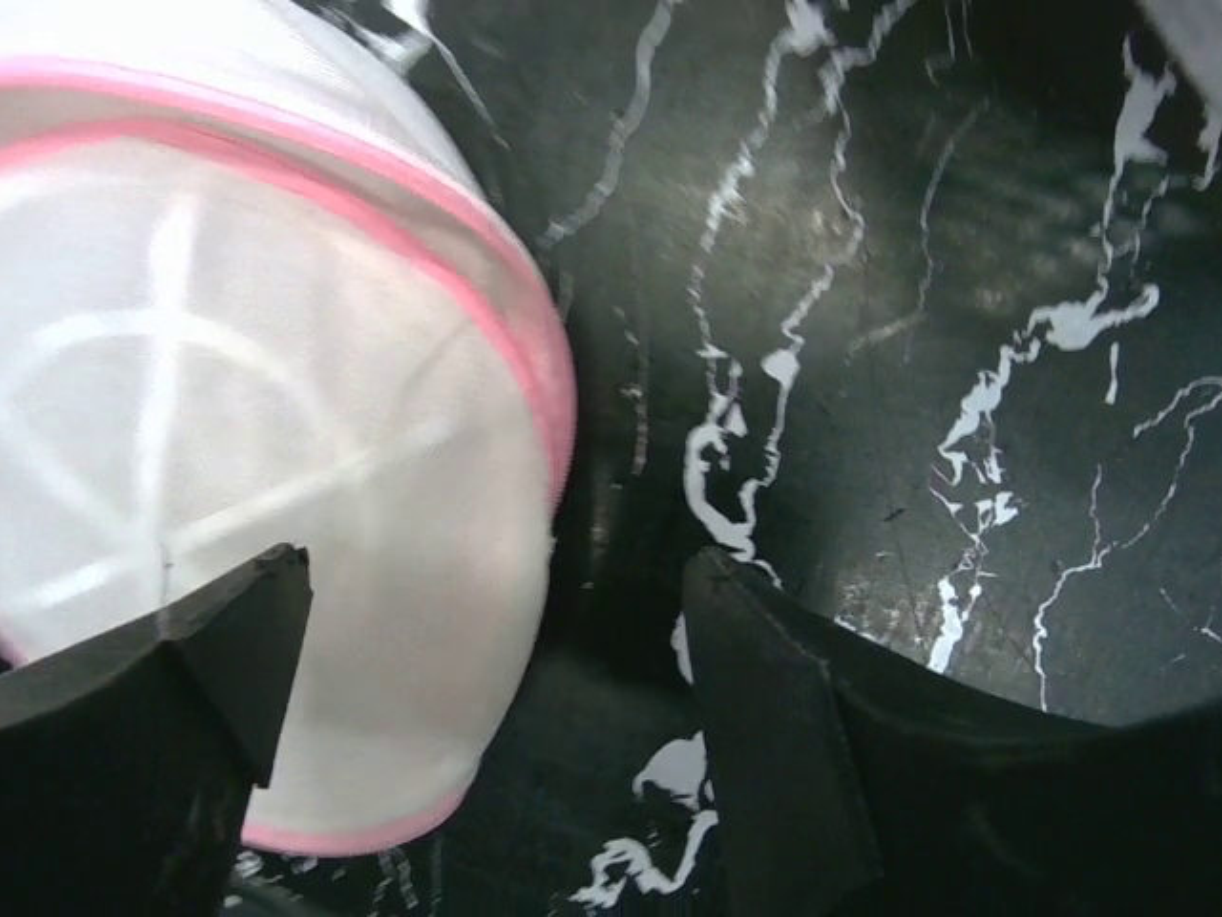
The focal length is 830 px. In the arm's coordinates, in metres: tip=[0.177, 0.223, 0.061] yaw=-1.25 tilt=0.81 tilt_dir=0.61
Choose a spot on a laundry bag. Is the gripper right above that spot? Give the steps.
Laundry bag: at (186, 344)
Where the gripper would land: (518, 546)
Gap right in the image ≈ -0.054 m
Gap up in the image ≈ 0.039 m
Image right, in the arm's axes = (cos(yaw), sin(yaw)) = (cos(-1.25), sin(-1.25)) = (0.315, -0.949)
Image up, in the arm's axes = (-sin(yaw), cos(yaw)) = (0.949, 0.315)
Move = gap right · image right + gap up · image up = -0.054 · (0.315, -0.949) + 0.039 · (0.949, 0.315) = (0.020, 0.064) m
New position = tip + move = (0.177, 0.223) + (0.020, 0.064) = (0.197, 0.287) m
Length of the move = √(0.020² + 0.064²) = 0.067 m
Lined up (within 0.02 m)? 0.067 ≥ 0.02, so no
